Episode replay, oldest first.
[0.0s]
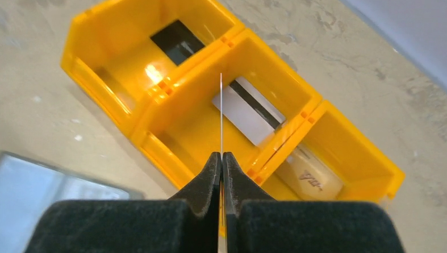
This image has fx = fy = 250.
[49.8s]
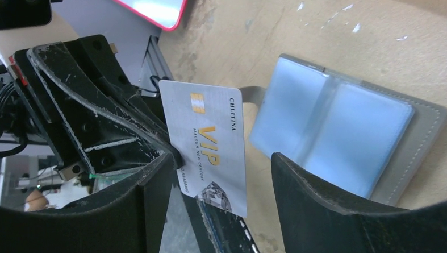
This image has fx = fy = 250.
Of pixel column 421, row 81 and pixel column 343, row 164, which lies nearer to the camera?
pixel column 421, row 81
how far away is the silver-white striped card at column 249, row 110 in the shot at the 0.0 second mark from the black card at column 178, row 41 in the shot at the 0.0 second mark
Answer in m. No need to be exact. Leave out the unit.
0.14
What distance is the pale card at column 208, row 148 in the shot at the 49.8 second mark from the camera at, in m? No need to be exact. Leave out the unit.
0.15
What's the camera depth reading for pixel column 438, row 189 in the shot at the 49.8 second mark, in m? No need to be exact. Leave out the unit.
0.15
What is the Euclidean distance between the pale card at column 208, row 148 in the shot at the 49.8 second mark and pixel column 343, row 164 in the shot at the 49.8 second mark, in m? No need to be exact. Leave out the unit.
0.11
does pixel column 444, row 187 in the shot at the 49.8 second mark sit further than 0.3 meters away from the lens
no
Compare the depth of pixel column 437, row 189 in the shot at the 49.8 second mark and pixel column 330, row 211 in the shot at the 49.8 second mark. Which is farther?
pixel column 437, row 189 in the shot at the 49.8 second mark
